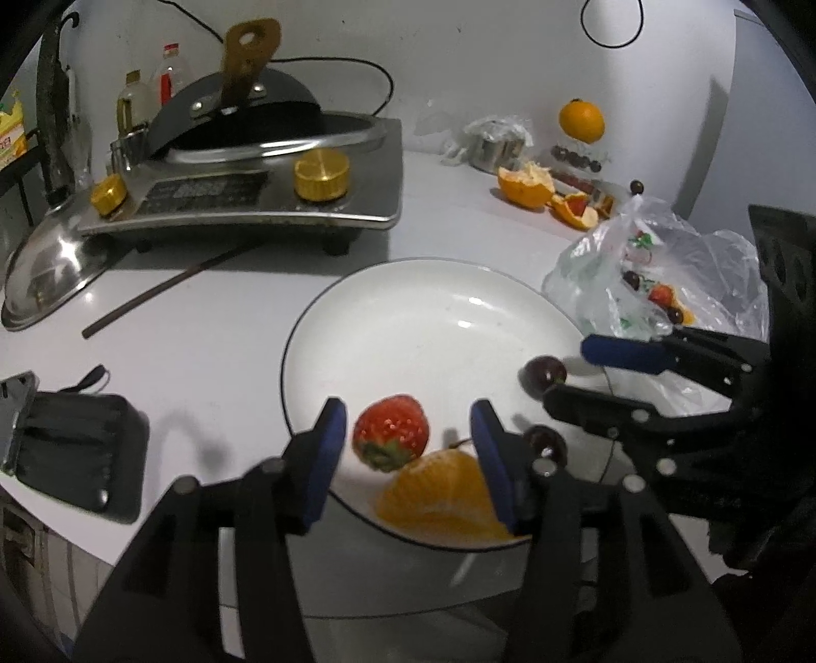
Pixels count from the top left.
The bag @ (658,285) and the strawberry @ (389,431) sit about 14 inches from each other.
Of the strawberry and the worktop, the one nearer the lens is the strawberry.
